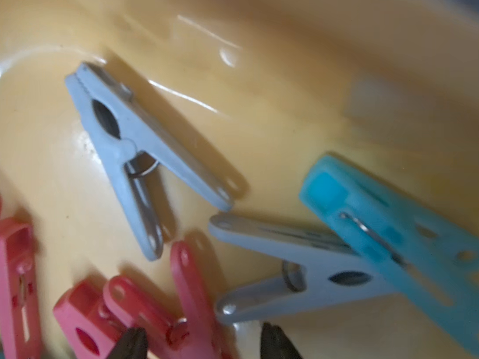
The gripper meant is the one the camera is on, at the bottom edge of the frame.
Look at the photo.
For this image, determine the depth of the grey clothespin seen at (125, 133).
Answer: 8.1 centimeters, roughly.
Before grasping the grey clothespin seen at (125, 133), does the gripper need to go left?
Answer: Yes
Going by the picture from the wrist, should the gripper shift up or shift down to point at the grey clothespin seen at (125, 133)?
Answer: Up, in its own frame.
